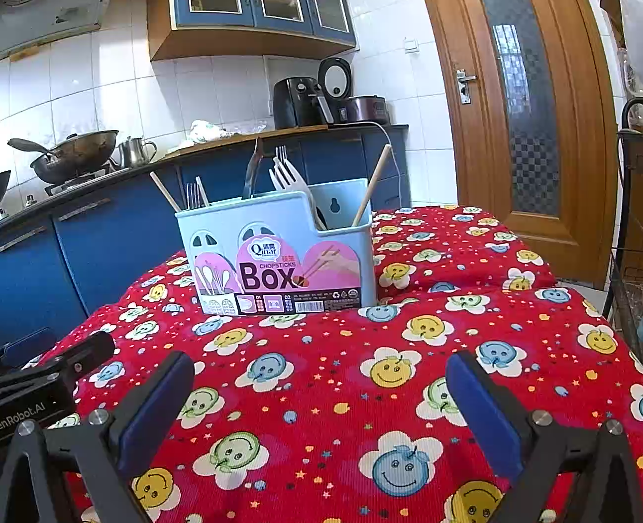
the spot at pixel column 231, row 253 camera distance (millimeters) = 277
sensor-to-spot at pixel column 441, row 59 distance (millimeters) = 1202
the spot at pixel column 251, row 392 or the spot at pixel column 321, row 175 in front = spot at pixel column 251, row 392
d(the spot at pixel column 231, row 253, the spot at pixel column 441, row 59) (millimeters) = 1531
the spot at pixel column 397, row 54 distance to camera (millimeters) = 1359
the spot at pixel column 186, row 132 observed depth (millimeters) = 1203
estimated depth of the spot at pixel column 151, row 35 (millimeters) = 913
